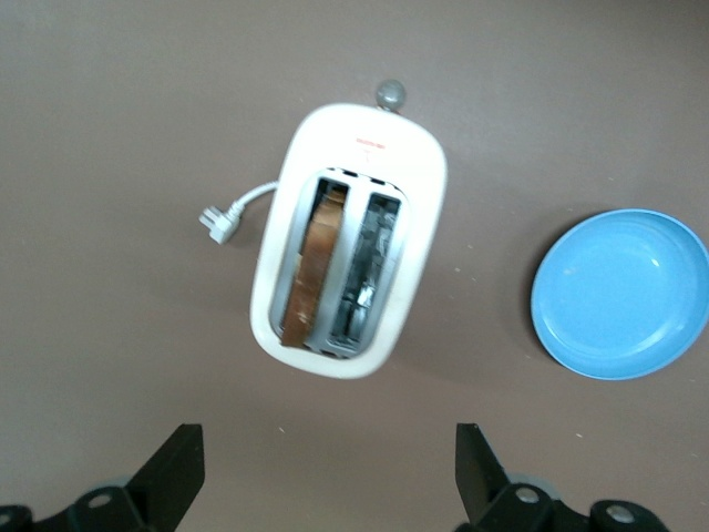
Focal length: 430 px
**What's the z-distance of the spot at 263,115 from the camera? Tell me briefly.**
Maybe 47.2 cm.

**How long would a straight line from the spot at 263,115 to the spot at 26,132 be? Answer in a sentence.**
It's about 27.7 cm.

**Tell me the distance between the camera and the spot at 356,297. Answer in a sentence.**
The camera is 36.4 cm from the spot at 356,297.

